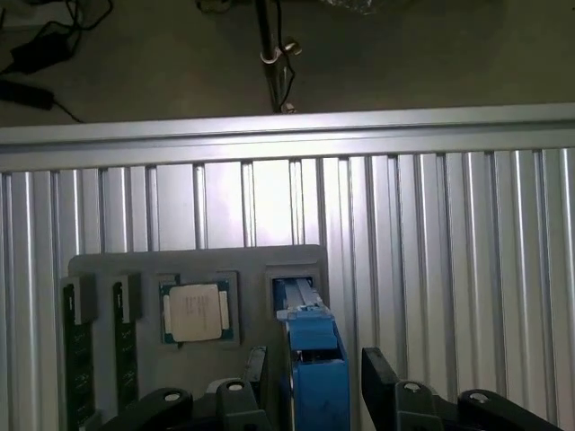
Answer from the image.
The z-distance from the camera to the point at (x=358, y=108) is 1094 mm.
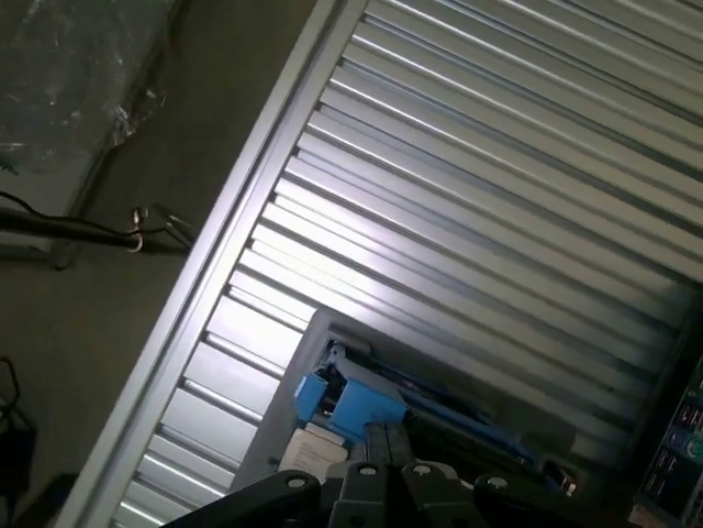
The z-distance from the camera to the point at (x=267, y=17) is 1185 mm.
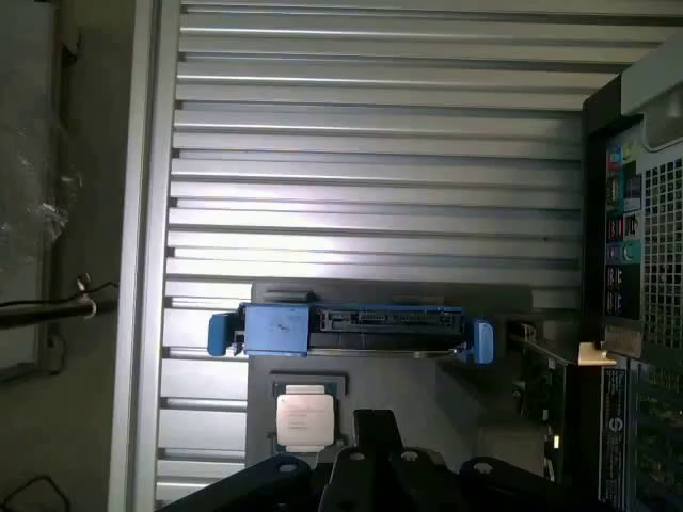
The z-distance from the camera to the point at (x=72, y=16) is 1202 mm.
